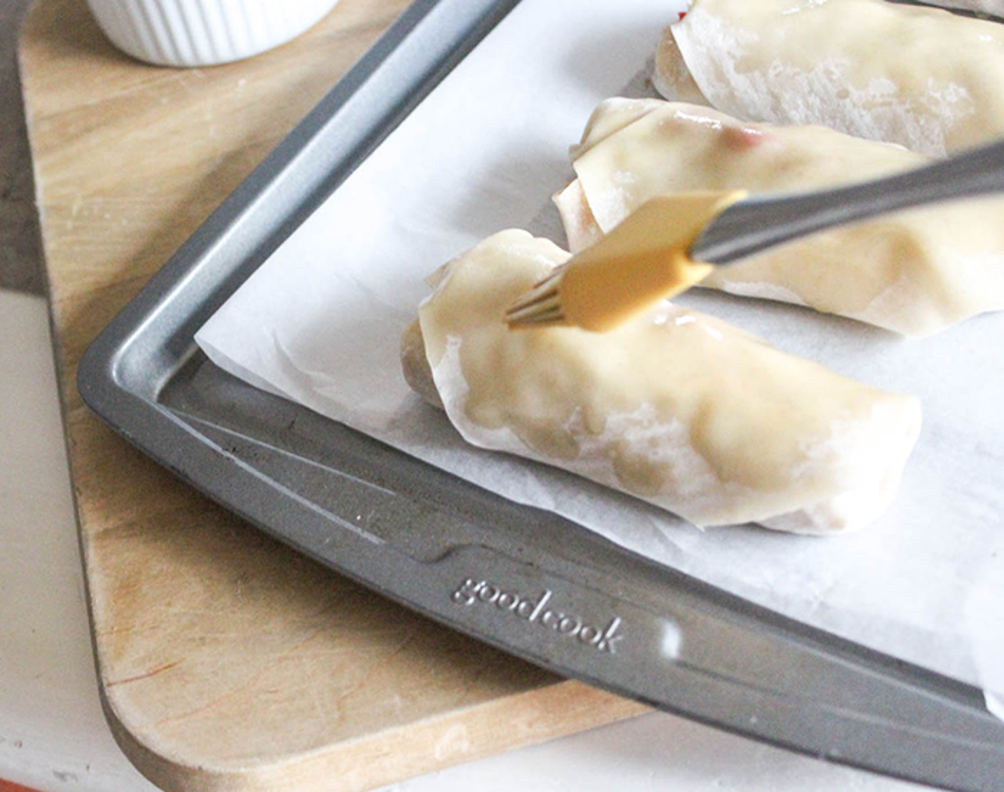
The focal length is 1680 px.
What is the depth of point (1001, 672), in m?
0.333
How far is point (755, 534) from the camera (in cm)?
36.4
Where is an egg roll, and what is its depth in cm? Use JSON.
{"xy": [656, 402], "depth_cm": 36.6}
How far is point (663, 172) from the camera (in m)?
0.420
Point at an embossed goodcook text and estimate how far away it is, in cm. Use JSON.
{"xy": [540, 613], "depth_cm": 34.6}
